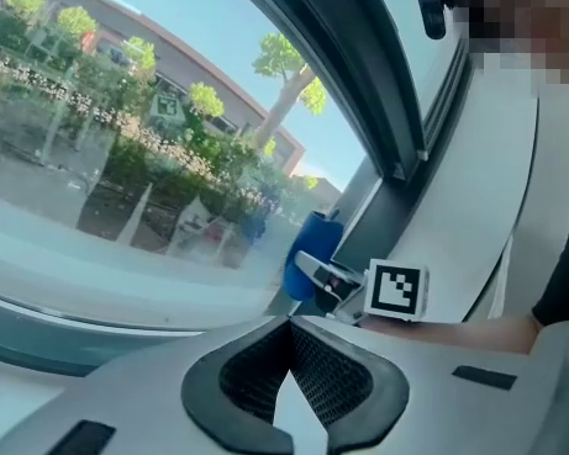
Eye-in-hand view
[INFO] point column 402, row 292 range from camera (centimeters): 18.4
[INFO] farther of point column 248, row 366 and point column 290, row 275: point column 290, row 275
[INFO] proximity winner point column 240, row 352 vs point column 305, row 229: point column 240, row 352
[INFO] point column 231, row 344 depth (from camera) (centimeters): 7.2
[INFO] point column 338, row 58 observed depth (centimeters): 22.1
